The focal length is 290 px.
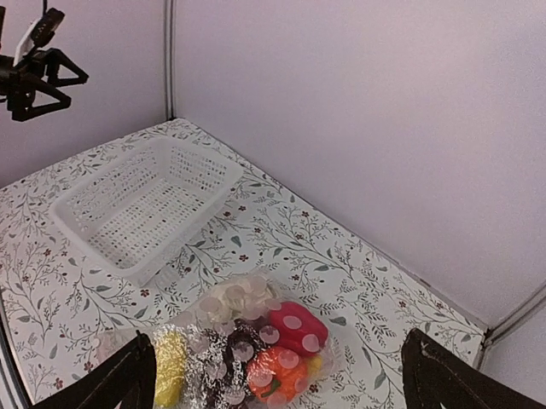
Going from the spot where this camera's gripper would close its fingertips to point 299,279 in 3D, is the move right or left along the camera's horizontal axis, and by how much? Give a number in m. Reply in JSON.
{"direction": "right", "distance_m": 0.045}

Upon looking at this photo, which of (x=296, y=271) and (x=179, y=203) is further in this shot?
(x=179, y=203)

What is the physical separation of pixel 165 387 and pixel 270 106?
0.618 m

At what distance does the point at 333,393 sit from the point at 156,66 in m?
1.024

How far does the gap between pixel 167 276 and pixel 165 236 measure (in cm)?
10.0

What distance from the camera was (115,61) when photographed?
73.8cm

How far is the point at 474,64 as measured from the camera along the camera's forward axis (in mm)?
345

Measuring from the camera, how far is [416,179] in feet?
1.661

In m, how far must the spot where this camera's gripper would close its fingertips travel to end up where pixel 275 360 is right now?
0.271

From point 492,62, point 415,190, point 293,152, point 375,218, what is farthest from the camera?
point 293,152

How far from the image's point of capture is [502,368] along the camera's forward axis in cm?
36.6

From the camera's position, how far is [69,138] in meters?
0.748

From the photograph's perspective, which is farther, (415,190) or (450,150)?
(415,190)

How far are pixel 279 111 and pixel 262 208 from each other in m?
0.234

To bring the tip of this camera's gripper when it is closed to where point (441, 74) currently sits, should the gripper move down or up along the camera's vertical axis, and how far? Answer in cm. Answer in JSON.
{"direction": "up", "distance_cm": 26.3}

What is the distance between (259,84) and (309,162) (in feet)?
0.749

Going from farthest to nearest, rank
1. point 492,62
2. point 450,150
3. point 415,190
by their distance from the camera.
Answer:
point 415,190, point 450,150, point 492,62

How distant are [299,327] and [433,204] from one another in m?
0.344

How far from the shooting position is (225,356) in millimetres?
330

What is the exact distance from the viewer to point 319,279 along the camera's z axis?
0.540 metres

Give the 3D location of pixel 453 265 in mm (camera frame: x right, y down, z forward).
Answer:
(370, 129, 513)

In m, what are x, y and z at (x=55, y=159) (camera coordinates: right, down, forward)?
(-0.698, -0.137, 0.742)

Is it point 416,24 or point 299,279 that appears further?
point 299,279

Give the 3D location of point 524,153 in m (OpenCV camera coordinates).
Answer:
(0.402, -0.079, 0.343)

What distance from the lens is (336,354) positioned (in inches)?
16.82

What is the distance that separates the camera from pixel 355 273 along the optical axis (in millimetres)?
561

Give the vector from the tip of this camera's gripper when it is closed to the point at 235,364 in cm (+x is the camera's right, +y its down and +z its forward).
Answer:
(-5.0, 15.0, 23.0)
